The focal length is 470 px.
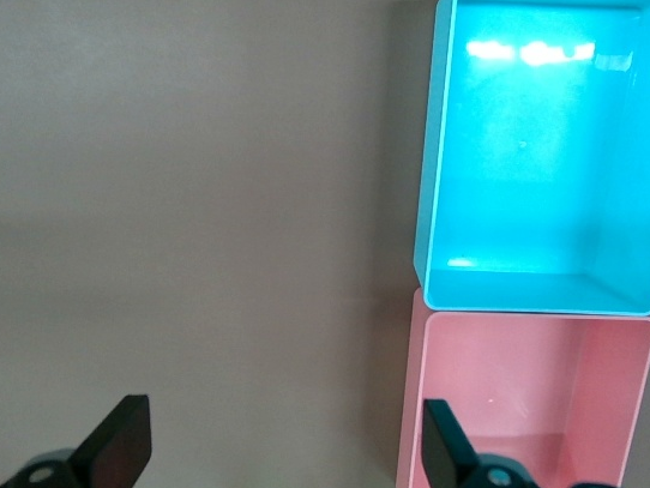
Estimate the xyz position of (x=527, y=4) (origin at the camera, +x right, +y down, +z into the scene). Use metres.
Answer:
(0.213, -0.253, 0.484)

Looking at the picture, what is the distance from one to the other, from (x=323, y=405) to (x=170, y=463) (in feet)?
0.733

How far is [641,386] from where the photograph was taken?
49.9 cm

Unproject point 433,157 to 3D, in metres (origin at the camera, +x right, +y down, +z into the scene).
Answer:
(0.107, -0.085, 0.457)

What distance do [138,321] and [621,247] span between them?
0.568 meters

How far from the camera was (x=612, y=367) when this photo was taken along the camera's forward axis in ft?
1.774

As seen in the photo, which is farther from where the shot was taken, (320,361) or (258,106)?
(320,361)

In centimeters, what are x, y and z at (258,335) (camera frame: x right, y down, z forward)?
(-8.3, 11.3, 57.6)

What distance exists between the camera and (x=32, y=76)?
493mm

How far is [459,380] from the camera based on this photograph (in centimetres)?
59.7

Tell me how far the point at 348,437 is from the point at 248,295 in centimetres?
23.6

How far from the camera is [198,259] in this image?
0.549 metres

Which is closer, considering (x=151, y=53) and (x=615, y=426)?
(x=151, y=53)

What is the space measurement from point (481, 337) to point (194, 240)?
0.371 metres

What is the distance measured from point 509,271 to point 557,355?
134mm

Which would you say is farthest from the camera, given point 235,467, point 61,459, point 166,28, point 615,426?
point 235,467

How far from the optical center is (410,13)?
19.10 inches

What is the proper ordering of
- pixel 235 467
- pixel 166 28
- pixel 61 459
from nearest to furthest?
1. pixel 61 459
2. pixel 166 28
3. pixel 235 467

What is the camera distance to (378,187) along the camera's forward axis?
0.531 meters

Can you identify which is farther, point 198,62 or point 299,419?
point 299,419

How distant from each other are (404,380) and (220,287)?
0.262 meters

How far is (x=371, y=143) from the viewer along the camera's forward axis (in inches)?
20.42

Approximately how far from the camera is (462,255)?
557 mm
